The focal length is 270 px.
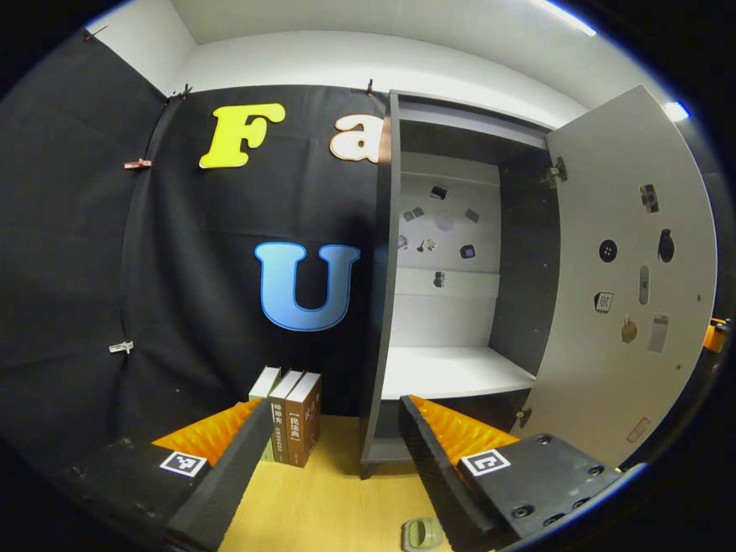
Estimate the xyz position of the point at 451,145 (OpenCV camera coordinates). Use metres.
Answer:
(0.225, -0.377, 0.591)

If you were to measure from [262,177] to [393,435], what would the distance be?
94.0 cm

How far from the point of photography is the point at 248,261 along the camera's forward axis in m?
0.797

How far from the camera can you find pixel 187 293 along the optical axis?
0.723 meters

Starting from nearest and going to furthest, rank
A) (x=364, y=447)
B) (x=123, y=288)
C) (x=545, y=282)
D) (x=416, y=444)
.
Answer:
1. (x=416, y=444)
2. (x=364, y=447)
3. (x=545, y=282)
4. (x=123, y=288)

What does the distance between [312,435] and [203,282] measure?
62.3cm

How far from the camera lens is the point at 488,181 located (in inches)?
29.49

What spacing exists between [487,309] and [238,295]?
2.573 ft

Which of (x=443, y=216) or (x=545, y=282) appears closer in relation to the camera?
(x=545, y=282)

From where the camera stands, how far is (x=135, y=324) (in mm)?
630

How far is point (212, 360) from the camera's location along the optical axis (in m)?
0.775

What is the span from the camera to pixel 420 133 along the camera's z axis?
1.723ft

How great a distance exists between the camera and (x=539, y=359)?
49.0cm

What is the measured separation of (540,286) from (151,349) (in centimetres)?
117.8

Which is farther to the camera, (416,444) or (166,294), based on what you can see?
(166,294)

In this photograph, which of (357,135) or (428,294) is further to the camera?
(357,135)

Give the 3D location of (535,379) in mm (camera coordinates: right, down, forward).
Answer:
(375, 252, 462)

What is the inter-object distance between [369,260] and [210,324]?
1.908ft

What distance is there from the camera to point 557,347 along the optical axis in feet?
1.389

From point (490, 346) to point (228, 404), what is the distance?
939mm

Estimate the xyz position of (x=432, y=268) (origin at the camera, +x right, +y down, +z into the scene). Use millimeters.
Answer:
(187, -25, 753)

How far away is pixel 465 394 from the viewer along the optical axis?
0.453m

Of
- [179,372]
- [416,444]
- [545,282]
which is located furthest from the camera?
[179,372]
